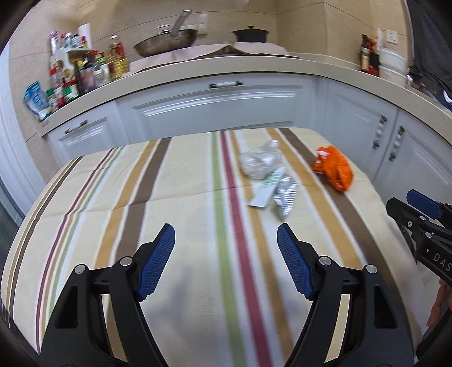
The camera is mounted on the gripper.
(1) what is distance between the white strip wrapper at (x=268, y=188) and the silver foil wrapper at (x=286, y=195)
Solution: I'd say 0.030m.
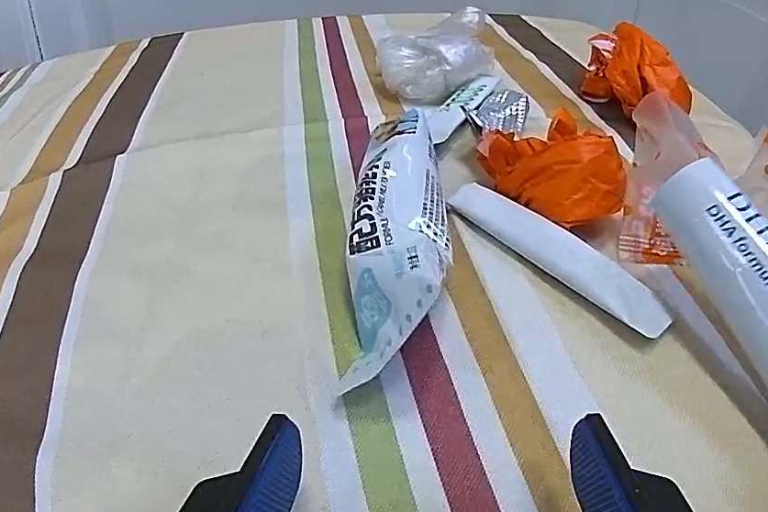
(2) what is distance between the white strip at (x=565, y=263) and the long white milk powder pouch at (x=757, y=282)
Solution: I'd say 0.067m.
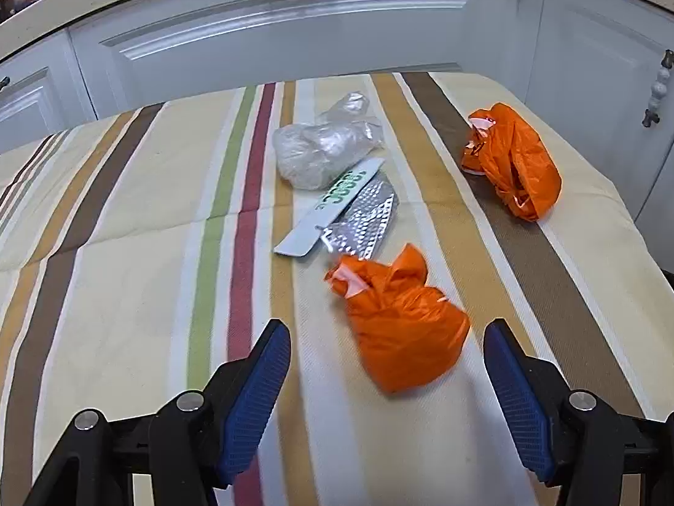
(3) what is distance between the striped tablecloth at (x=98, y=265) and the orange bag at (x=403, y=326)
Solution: I'd say 0.193m.
